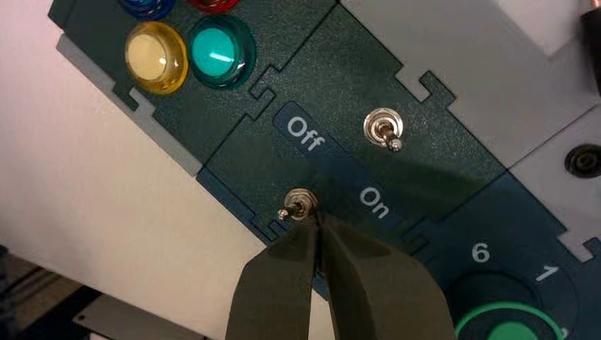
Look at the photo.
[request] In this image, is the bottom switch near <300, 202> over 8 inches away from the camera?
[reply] No
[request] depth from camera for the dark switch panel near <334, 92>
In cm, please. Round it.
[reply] 13
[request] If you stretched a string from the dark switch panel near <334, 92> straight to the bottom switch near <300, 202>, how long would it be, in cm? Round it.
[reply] 6
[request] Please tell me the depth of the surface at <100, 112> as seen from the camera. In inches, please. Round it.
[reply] 10
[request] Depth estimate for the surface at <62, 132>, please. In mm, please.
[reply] 281
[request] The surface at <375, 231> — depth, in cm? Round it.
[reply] 15
